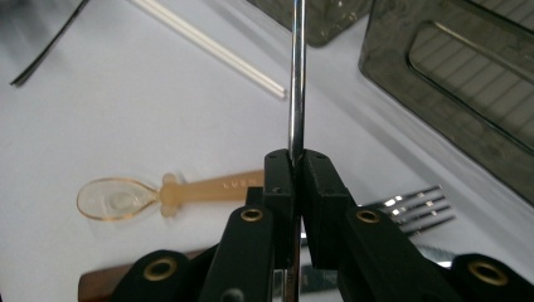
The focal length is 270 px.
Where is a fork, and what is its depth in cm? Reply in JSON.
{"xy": [417, 210], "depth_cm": 15.0}
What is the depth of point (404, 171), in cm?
16.2
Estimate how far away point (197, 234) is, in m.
0.164
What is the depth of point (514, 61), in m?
0.109
